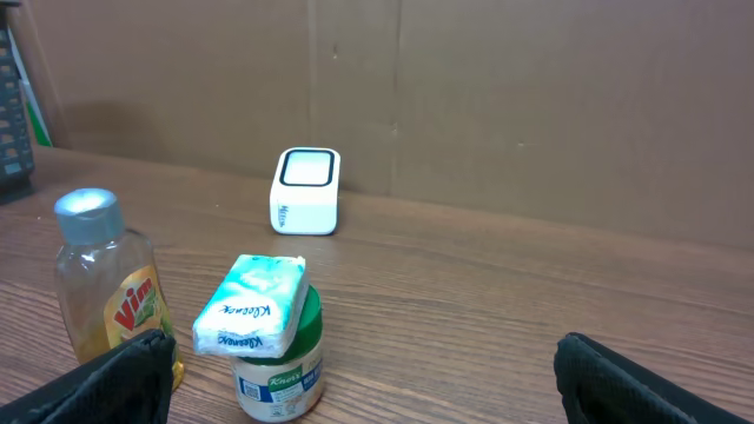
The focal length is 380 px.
How wide is the scanner where the fingers would close on it, in cm?
8.9

Is the jar nearer the camera than the scanner, or is it the reverse?
jar

Range to the tissue pack, in cm?
22.2

